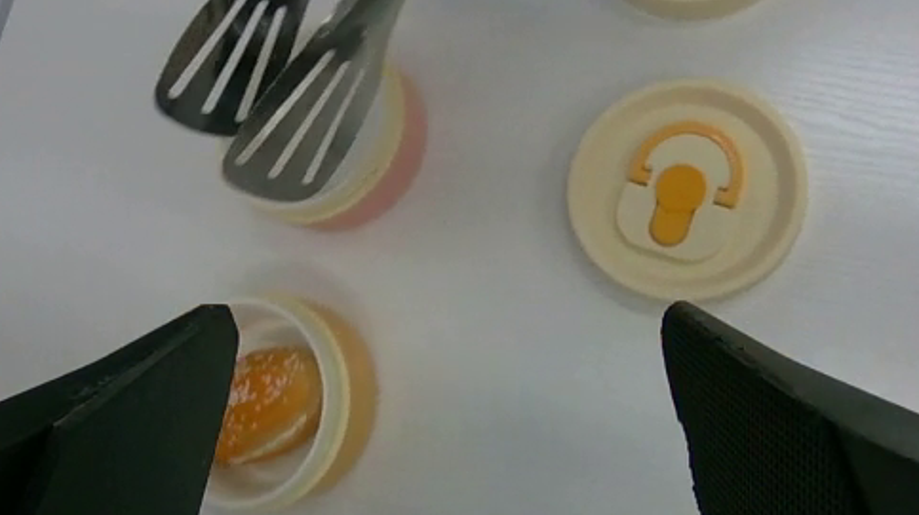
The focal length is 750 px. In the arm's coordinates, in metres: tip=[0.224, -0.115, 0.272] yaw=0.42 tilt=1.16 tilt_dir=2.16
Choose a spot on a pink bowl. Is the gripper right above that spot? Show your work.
Pink bowl: pixel (368, 168)
Spot straight below the gripper: (626, 383)
Gap right in the image ≈ -0.121 m
Gap up in the image ≈ 0.112 m
Image right, in the arm's axes = (cos(yaw), sin(yaw)) = (cos(0.42), sin(0.42)) = (0.913, 0.408)
Image up, in the arm's axes = (-sin(yaw), cos(yaw)) = (-0.408, 0.913)
Move = gap right × image right + gap up × image up = -0.121 × (0.913, 0.408) + 0.112 × (-0.408, 0.913) = (-0.156, 0.053) m
New position = tip + move = (0.224, -0.115) + (-0.156, 0.053) = (0.068, -0.062) m
Distance to move = √((-0.156)² + 0.053²) = 0.165 m
Lined up (within 0.02 m)? 0.165 ≥ 0.02, so no
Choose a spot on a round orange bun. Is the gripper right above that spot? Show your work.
Round orange bun: pixel (261, 405)
Spot straight below the gripper: (626, 383)
Gap right in the image ≈ -0.176 m
Gap up in the image ≈ -0.012 m
Image right, in the arm's axes = (cos(yaw), sin(yaw)) = (cos(0.42), sin(0.42)) = (0.913, 0.408)
Image up, in the arm's axes = (-sin(yaw), cos(yaw)) = (-0.408, 0.913)
Move = gap right × image right + gap up × image up = -0.176 × (0.913, 0.408) + (-0.012) × (-0.408, 0.913) = (-0.156, -0.083) m
New position = tip + move = (0.224, -0.115) + (-0.156, -0.083) = (0.068, -0.198) m
Distance to move = √((-0.156)² + (-0.083)²) = 0.177 m
Lined up (within 0.02 m)? 0.177 ≥ 0.02, so no
